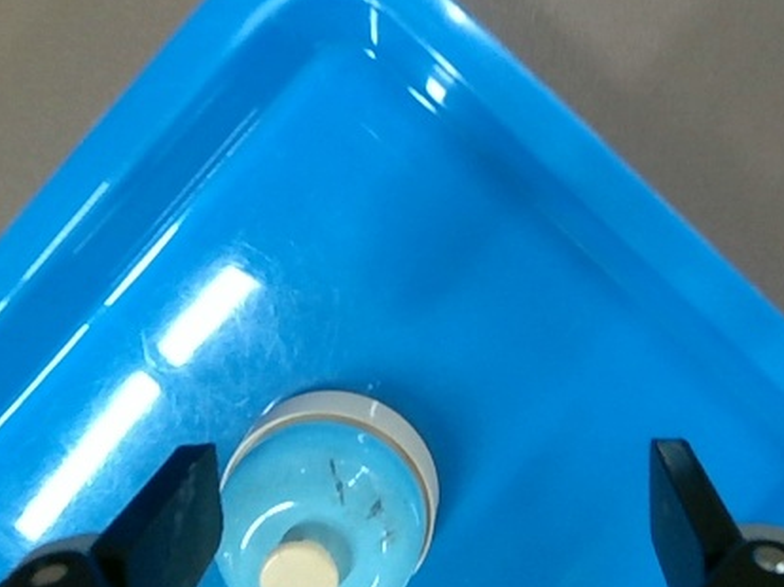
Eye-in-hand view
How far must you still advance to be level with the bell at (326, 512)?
approximately 0.026 meters
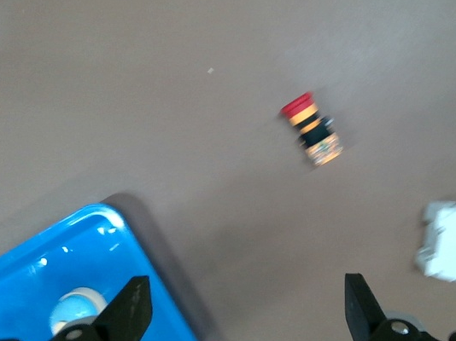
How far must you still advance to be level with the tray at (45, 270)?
approximately 0.261 meters
